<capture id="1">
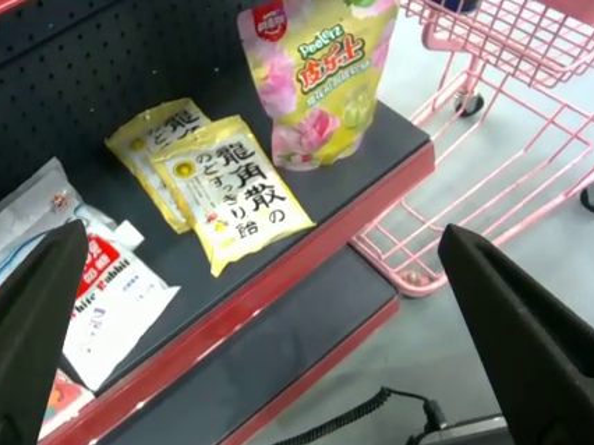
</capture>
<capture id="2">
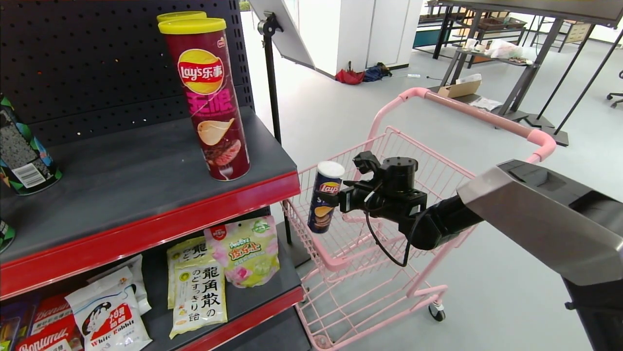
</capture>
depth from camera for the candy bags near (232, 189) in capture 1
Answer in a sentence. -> That's 0.537 m.
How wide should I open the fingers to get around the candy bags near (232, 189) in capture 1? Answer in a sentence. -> I'd estimate 0.124 m.
